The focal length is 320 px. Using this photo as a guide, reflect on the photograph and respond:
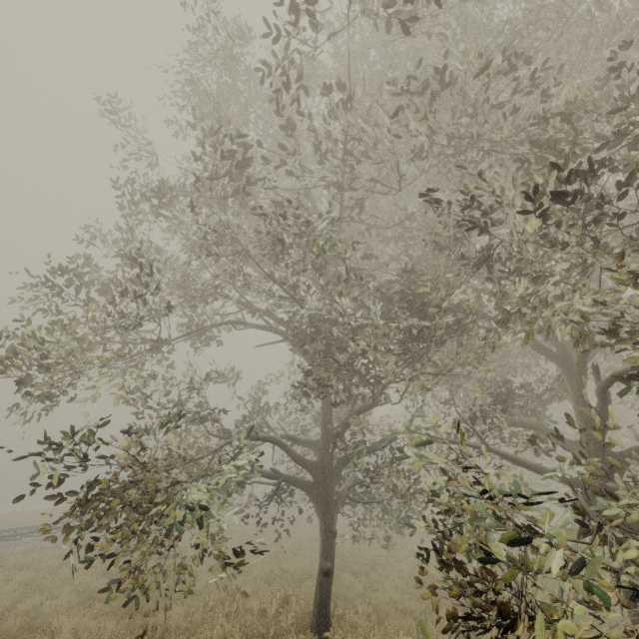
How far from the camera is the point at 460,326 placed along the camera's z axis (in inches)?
239

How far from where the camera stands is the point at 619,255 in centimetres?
257

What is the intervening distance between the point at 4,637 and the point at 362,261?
36.0ft

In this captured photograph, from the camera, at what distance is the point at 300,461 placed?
8180 mm

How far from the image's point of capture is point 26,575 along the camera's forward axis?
33.1 feet

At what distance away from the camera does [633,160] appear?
10.3ft

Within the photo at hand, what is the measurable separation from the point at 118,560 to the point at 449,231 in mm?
8527

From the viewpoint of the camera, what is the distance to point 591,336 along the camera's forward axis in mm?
5770

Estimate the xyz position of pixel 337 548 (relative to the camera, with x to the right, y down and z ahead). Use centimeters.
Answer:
(87, 1075, 1498)

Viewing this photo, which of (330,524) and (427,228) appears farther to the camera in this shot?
(427,228)

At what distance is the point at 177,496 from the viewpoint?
188 inches

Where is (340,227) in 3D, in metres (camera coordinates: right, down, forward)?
(0.58, -2.48, 8.57)

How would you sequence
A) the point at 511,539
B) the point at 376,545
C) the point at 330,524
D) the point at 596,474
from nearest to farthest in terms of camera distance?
the point at 511,539, the point at 596,474, the point at 330,524, the point at 376,545

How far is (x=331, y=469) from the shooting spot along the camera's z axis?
27.4ft

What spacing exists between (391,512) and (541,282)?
9.78 meters

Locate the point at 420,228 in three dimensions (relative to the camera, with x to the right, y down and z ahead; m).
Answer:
(3.04, -2.74, 9.59)

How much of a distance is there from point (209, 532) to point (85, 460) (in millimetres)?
2121

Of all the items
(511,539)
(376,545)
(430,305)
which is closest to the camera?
(511,539)

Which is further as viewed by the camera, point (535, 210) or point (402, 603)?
point (402, 603)

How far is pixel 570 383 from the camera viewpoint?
657 cm

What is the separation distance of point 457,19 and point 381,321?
6617 millimetres

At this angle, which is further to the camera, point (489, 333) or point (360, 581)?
point (360, 581)

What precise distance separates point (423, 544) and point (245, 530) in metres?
11.6
